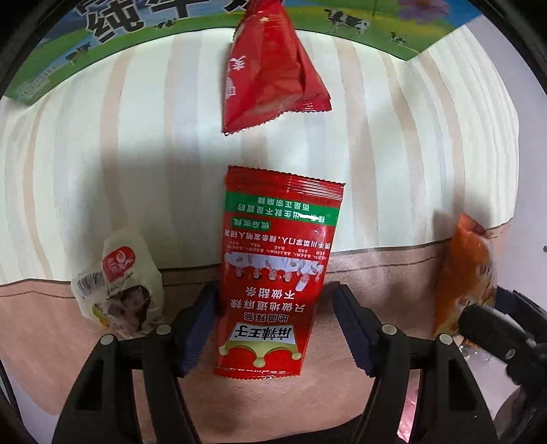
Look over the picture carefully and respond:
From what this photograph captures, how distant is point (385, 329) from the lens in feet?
0.251

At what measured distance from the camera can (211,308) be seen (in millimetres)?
100

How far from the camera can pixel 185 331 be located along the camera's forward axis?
0.263 ft

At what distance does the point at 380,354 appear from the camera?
0.067 m

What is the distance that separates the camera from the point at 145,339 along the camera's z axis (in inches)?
2.77

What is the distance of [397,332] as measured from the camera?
0.072 meters

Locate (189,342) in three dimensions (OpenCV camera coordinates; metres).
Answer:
(-0.037, 0.049, 0.077)

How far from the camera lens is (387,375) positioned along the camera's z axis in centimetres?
5.0

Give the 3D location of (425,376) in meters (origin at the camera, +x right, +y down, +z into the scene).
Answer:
(0.061, 0.059, 0.052)

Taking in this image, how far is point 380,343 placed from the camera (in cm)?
7.1

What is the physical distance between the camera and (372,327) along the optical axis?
8.2 centimetres

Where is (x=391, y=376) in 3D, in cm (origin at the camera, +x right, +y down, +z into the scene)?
(4.0, 4.9, 4.9)
